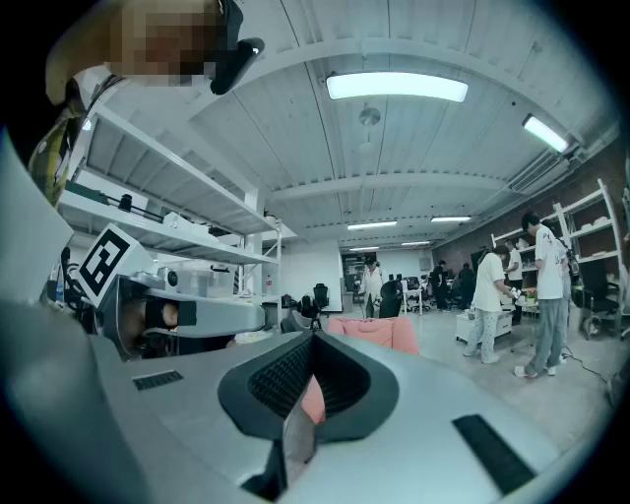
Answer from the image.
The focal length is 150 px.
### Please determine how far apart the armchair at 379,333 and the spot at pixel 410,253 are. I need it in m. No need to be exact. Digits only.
5.2

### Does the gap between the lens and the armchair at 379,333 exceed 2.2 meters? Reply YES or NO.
NO

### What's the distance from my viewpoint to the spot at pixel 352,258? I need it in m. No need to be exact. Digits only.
5.4

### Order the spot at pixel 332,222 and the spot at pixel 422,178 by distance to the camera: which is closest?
spot at pixel 422,178

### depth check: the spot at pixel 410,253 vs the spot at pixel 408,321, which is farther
spot at pixel 410,253

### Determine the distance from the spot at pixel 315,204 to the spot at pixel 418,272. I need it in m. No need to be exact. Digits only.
4.5

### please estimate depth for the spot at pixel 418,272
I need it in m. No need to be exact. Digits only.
4.9

